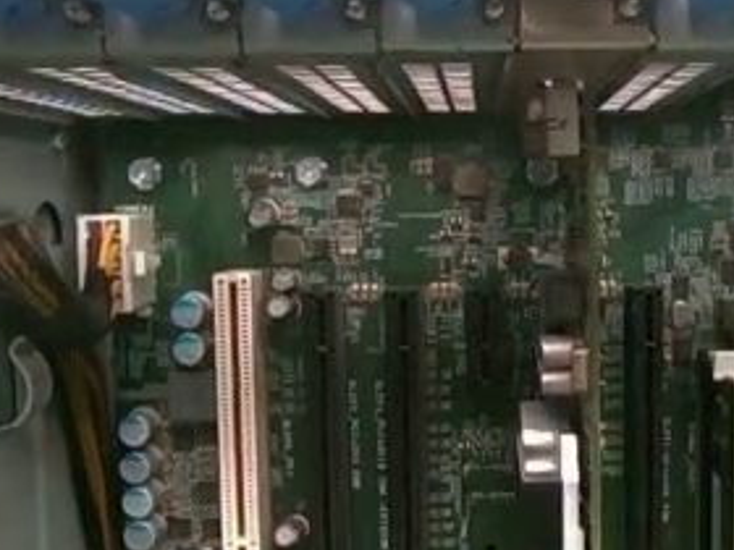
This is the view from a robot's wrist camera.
How much distance separates the camera from the spot at (685, 543) in centimetres? Roughly is fine. Number only.
26
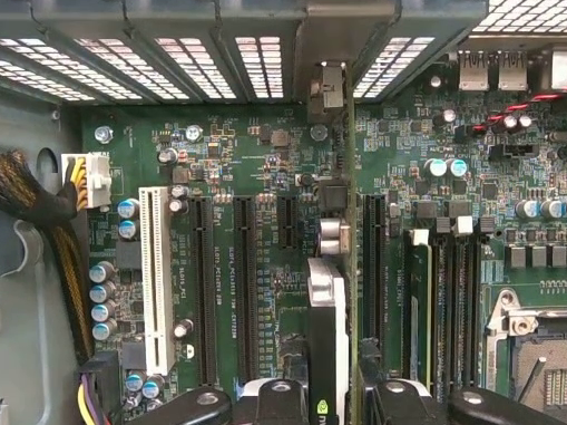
How much distance separates the camera from the spot at (333, 355) in centimetres? Roughly is fine. Number only.
14
